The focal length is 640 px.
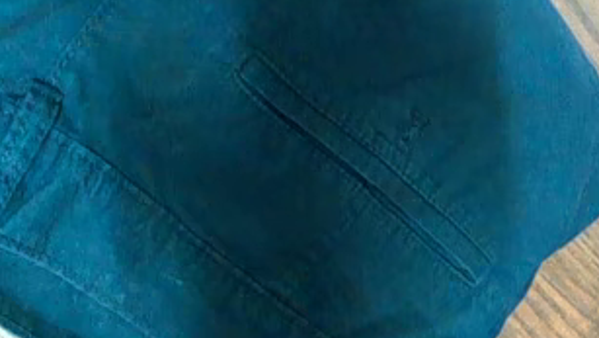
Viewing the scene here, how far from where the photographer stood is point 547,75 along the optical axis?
284mm

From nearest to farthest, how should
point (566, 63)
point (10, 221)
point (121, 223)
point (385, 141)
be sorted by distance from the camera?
point (10, 221), point (121, 223), point (385, 141), point (566, 63)

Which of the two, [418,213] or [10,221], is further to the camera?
[418,213]

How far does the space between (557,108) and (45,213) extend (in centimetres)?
21.7

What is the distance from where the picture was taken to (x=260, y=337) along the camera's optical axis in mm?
244

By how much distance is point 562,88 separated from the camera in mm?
287

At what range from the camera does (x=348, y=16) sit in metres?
0.25

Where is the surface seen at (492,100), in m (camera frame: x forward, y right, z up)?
(0.271, 0.085, 0.030)

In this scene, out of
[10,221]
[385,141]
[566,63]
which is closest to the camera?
[10,221]

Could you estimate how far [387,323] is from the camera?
0.853ft

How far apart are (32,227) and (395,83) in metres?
0.14

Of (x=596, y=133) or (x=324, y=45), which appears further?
(x=596, y=133)

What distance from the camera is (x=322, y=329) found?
0.824 feet

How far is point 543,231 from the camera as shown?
282 mm

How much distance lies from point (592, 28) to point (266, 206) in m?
0.25

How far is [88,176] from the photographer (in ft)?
0.74

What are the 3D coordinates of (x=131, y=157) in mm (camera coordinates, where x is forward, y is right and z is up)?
(230, -57, 4)

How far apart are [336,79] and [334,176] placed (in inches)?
1.50

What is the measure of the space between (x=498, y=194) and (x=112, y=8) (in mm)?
170

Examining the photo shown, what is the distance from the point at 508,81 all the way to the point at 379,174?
0.250ft

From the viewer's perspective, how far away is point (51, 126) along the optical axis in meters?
0.22

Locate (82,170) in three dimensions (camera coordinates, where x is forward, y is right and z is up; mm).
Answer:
(225, -73, -1)

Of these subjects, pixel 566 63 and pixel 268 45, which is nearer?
pixel 268 45
